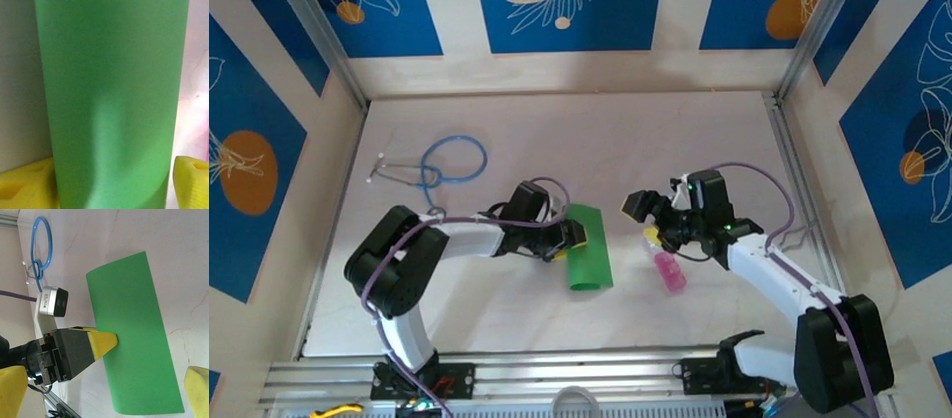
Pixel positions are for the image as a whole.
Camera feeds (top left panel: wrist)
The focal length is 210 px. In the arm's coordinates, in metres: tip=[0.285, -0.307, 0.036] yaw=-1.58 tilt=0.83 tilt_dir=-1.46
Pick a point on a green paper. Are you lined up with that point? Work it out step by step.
Green paper: at (112, 89)
Spot straight below the gripper: (118, 167)
Offset right in the picture ≈ -0.015 m
Offset up in the picture ≈ 0.045 m
Picture right, in the arm's axes = (cos(yaw), sin(yaw)) = (cos(-1.58), sin(-1.58)) = (-0.009, -1.000)
Picture up, in the arm's axes = (-sin(yaw), cos(yaw)) = (1.000, -0.009)
Move = offset right * picture right + offset up * picture up = -0.015 * (-0.009, -1.000) + 0.045 * (1.000, -0.009) = (0.045, 0.015) m
Target = tip + move = (0.285, -0.307) + (0.045, 0.015) = (0.330, -0.292) m
Length of the move = sqrt(0.045^2 + 0.015^2) = 0.047 m
Lined up (within 0.02 m)? 0.047 >= 0.02, so no
